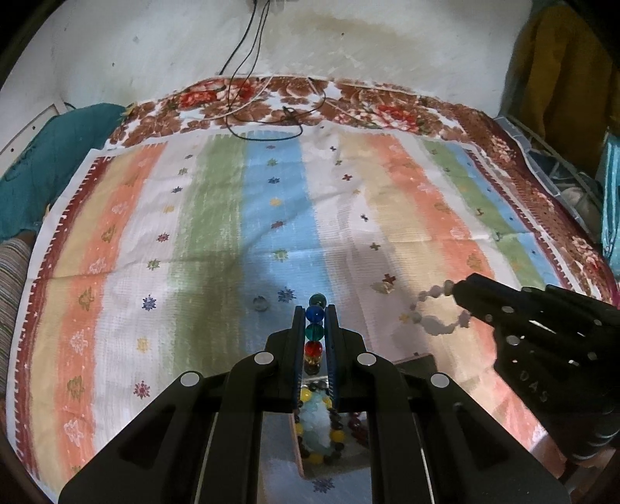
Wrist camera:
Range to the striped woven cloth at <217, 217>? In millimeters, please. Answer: It's 359 millimeters away.
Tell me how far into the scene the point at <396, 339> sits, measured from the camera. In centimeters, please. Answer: It's 26.8 centimeters away.
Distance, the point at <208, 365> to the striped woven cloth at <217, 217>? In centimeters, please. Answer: Approximately 22.9 centimeters.
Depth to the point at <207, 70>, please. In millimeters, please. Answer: That's 596 millimeters.
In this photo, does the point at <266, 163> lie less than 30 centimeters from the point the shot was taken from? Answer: no
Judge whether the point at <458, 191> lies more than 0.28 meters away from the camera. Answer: yes
